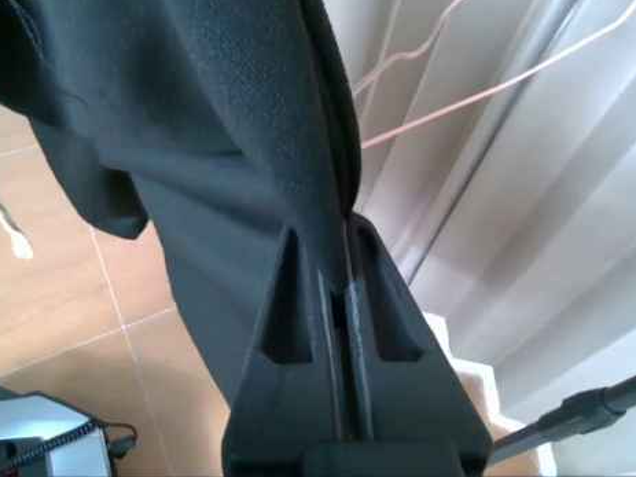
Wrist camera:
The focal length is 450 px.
Depth reading at the point at 372,28, in mm? Digits only.
Answer: 1177
From where the camera stands, is the point at 199,441 or the point at 22,270 closer?
Answer: point at 199,441
Distance, the point at 199,441 to the point at 372,28, in mm? Digits only.
Answer: 1164
The point at 164,319 farther than the point at 437,201 by, in mm? Digits only.
Answer: 191
Tell me the distance between the point at 577,222 and the point at 437,201. (in mm) Digits only.
Answer: 322
I want to know how far the point at 577,222 is from the camera. (in mm) Digits only.
Answer: 842
